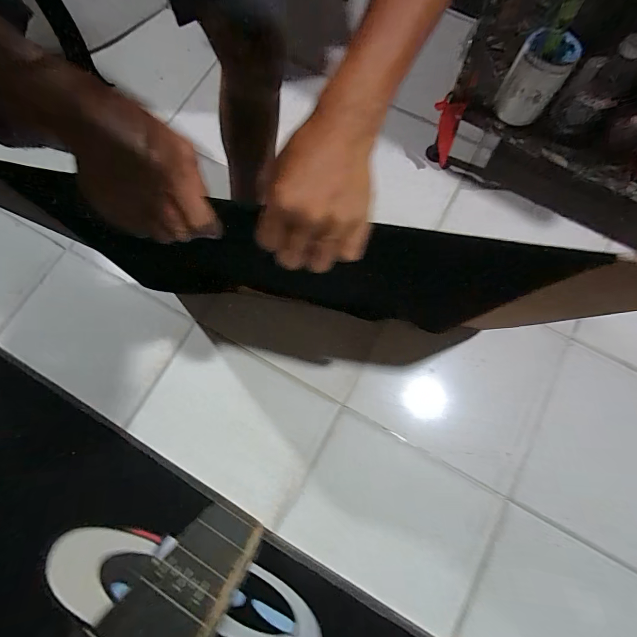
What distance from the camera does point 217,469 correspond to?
0.787 m

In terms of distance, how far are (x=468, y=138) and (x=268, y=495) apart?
106.3cm

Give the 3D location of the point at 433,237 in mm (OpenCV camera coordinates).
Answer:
(135, -96, 423)

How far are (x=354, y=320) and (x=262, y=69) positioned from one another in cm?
51.2

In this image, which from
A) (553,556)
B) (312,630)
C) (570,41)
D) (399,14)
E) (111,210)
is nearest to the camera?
(399,14)

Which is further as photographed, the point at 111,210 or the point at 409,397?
the point at 409,397

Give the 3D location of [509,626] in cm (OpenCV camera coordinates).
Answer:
(41.7, 67.1, 78.1)

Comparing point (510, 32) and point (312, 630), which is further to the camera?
point (510, 32)

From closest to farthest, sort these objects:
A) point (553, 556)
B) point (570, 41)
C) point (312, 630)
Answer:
1. point (312, 630)
2. point (570, 41)
3. point (553, 556)

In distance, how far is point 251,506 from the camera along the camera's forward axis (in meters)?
0.764

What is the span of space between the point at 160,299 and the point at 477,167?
36.47 inches

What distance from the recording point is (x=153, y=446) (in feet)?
2.576

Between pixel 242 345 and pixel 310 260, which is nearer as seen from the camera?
pixel 310 260

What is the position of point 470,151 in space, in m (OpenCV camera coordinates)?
(0.430, -0.474, 1.014)

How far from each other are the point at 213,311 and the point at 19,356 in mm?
456

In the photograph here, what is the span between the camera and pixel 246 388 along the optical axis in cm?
85.5

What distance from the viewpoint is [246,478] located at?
786 millimetres

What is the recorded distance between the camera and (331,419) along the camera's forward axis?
80.4cm

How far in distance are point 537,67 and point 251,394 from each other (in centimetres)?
88.9

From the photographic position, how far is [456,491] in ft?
2.587

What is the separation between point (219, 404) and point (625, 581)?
0.948m

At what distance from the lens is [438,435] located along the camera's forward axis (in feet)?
2.723

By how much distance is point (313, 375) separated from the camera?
845 mm
